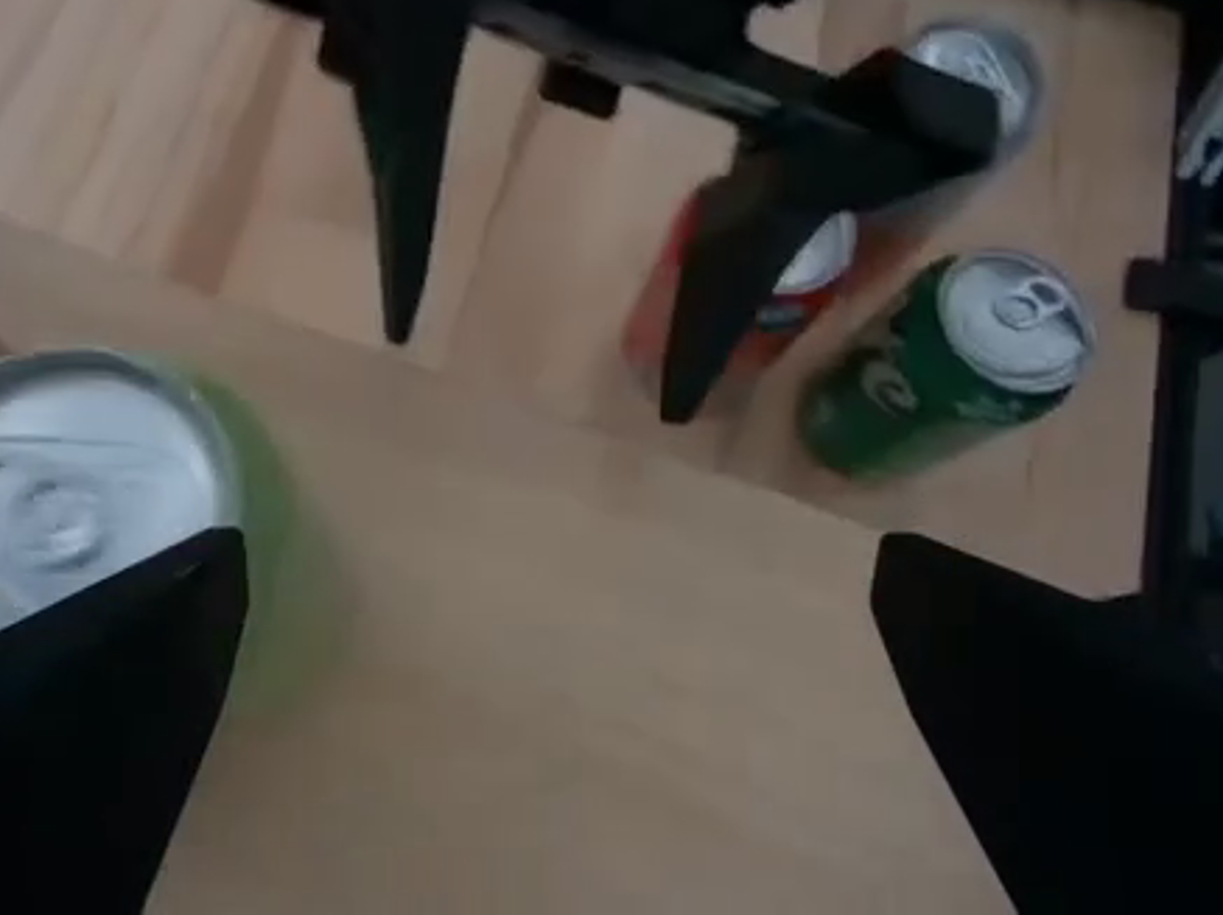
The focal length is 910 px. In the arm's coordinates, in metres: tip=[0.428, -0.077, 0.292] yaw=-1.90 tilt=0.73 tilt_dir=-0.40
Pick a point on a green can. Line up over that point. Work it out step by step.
Green can: pixel (48, 510)
Spot straight below the gripper: (493, 687)
Offset right in the image ≈ -0.076 m
Offset up in the image ≈ 0.015 m
Image right, in the arm's axes = (cos(yaw), sin(yaw)) = (cos(-1.90), sin(-1.90)) = (-0.323, -0.946)
Image up, in the arm's axes = (-sin(yaw), cos(yaw)) = (0.946, -0.323)
Move = offset right × image right + offset up × image up = -0.076 × (-0.323, -0.946) + 0.015 × (0.946, -0.323) = (0.039, 0.067) m
New position = tip + move = (0.428, -0.077) + (0.039, 0.067) = (0.467, -0.010) m
Distance to move = √(0.039² + 0.067²) = 0.078 m
Lined up to begin with (within 0.02 m)? 0.078 ≥ 0.02, so no
